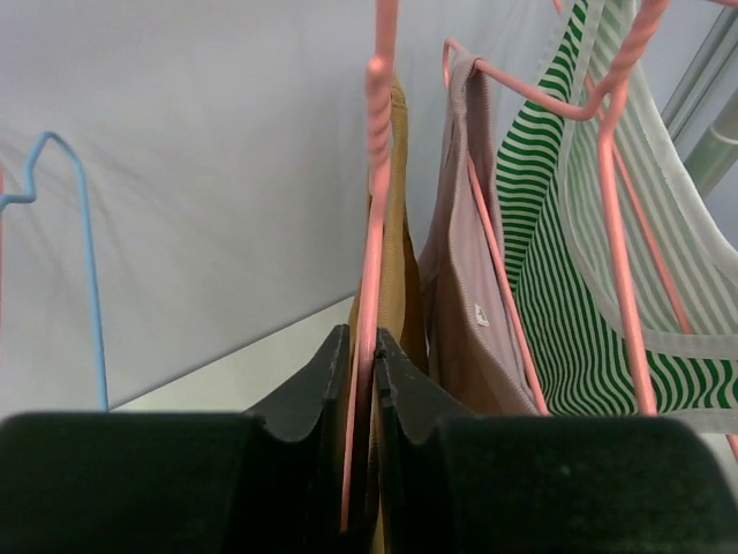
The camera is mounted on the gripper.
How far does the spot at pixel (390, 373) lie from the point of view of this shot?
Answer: I'd say 102 mm.
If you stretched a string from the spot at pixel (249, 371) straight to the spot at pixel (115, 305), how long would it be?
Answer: roughly 187 mm
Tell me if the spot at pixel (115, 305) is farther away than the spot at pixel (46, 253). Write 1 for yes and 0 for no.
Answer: 1
